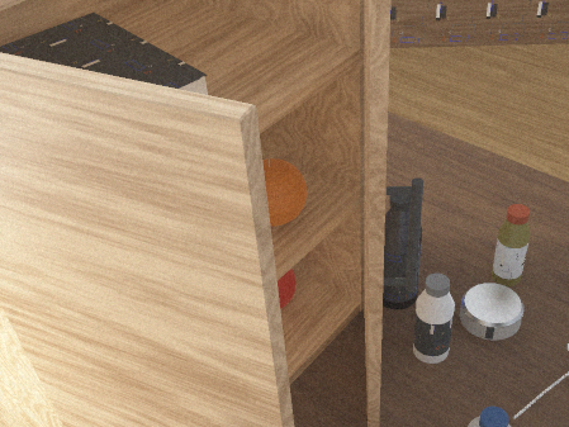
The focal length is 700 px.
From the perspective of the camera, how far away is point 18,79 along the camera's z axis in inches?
13.34

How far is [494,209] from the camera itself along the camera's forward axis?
45.68 inches

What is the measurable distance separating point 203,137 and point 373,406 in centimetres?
57.2

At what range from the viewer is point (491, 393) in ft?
2.870

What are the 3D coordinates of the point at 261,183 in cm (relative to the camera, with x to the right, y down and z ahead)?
(-1.0, -1.3, 32.2)

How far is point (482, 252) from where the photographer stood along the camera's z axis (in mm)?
1081

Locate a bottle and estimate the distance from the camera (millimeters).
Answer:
(511,246), 973 millimeters

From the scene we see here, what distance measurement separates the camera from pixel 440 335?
0.885 m

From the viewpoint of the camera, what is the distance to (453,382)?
0.894m

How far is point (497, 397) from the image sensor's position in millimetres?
869

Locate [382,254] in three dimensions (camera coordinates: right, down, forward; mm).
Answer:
(91, 38, 649)

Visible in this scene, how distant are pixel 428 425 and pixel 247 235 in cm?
60.6

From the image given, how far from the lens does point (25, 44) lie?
2.414 ft
